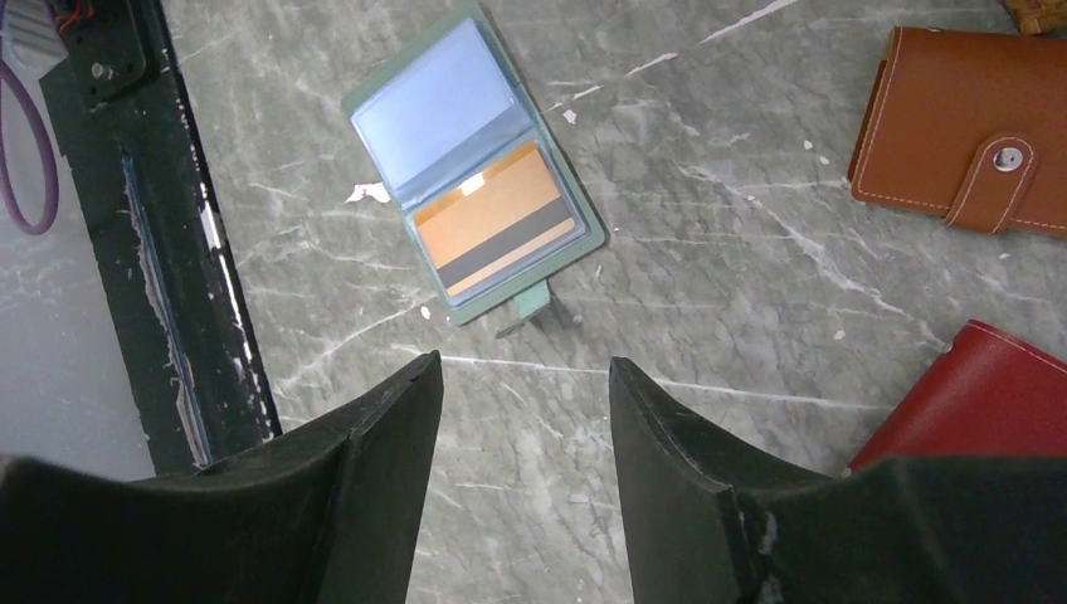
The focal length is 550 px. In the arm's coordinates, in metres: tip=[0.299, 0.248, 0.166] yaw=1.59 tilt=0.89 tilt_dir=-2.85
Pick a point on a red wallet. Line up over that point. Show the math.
Red wallet: at (983, 408)
Going straight down, the gripper lands at: (624, 327)
Offset right in the picture ≈ 0.157 m
Offset up in the picture ≈ -0.029 m
Picture right, in the arm's axes = (cos(yaw), sin(yaw)) = (cos(1.59), sin(1.59)) = (-0.019, 1.000)
Picture up, in the arm's axes = (-sin(yaw), cos(yaw)) = (-1.000, -0.019)
Move = offset right × picture right + offset up × picture up = 0.157 × (-0.019, 1.000) + (-0.029) × (-1.000, -0.019) = (0.026, 0.158) m
New position = tip + move = (0.299, 0.248) + (0.026, 0.158) = (0.325, 0.406) m
Distance to move = √(0.026² + 0.158²) = 0.160 m
Lined up already (within 0.02 m)? 0.160 ≥ 0.02, so no
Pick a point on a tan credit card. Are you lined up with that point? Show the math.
Tan credit card: at (501, 214)
Going straight down, the gripper lands at: (624, 327)
Offset right in the picture ≈ -0.067 m
Offset up in the picture ≈ 0.062 m
Picture right, in the arm's axes = (cos(yaw), sin(yaw)) = (cos(1.59), sin(1.59)) = (-0.019, 1.000)
Picture up, in the arm's axes = (-sin(yaw), cos(yaw)) = (-1.000, -0.019)
Move = offset right × picture right + offset up × picture up = -0.067 × (-0.019, 1.000) + 0.062 × (-1.000, -0.019) = (-0.061, -0.068) m
New position = tip + move = (0.299, 0.248) + (-0.061, -0.068) = (0.238, 0.180) m
Distance to move = √((-0.061)² + (-0.068)²) = 0.091 m
Lined up (within 0.02 m)? 0.091 ≥ 0.02, so no
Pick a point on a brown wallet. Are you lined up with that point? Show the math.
Brown wallet: at (961, 145)
Going straight down, the gripper lands at: (624, 327)
Offset right in the picture ≈ 0.148 m
Offset up in the picture ≈ 0.082 m
Picture right, in the arm's axes = (cos(yaw), sin(yaw)) = (cos(1.59), sin(1.59)) = (-0.019, 1.000)
Picture up, in the arm's axes = (-sin(yaw), cos(yaw)) = (-1.000, -0.019)
Move = offset right × picture right + offset up × picture up = 0.148 × (-0.019, 1.000) + 0.082 × (-1.000, -0.019) = (-0.085, 0.146) m
New position = tip + move = (0.299, 0.248) + (-0.085, 0.146) = (0.214, 0.394) m
Distance to move = √((-0.085)² + 0.146²) = 0.169 m
Lined up (within 0.02 m)? 0.169 ≥ 0.02, so no
